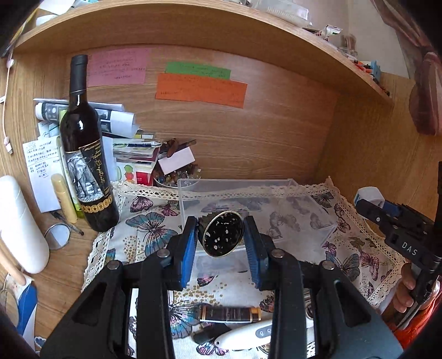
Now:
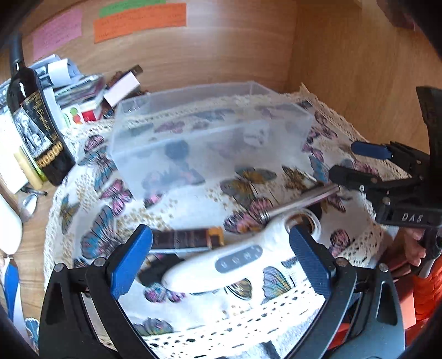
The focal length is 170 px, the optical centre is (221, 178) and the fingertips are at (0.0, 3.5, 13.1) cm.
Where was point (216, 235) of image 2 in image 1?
[256, 312]
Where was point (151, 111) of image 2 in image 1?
[201, 191]
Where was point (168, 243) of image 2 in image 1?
[220, 316]
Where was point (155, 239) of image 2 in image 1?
[211, 312]
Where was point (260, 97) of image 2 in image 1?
[292, 188]
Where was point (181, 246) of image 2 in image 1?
[230, 319]
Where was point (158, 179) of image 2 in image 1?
[209, 263]
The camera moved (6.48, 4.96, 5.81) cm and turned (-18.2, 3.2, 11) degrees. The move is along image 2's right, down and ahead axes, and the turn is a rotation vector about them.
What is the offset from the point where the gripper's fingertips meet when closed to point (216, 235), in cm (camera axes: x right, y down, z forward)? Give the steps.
Match in image 1: (256, 312)
Lens distortion: too large to triangulate
Depth by eye: about 15.0 cm
Right of the camera: about -0.4 cm
Down from the camera: about 5.2 cm
From the fingertips = (right, down, depth) - fingertips = (-0.4, 5.2, 15.0) - (0.0, 3.5, 13.1) = (-0.4, 1.7, 1.9) cm
Between the fingers? no
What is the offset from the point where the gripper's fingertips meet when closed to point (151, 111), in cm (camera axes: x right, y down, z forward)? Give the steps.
Match in image 1: (201, 191)
Lens distortion: too large to triangulate
Depth by eye: about 28.2 cm
Right of the camera: about -13.1 cm
Down from the camera: about -12.5 cm
From the fingertips = (right, down, depth) - fingertips = (-13.1, -12.5, 28.2) - (0.0, 3.5, 13.1) = (-13.1, -16.0, 15.1) cm
Between the fingers? no
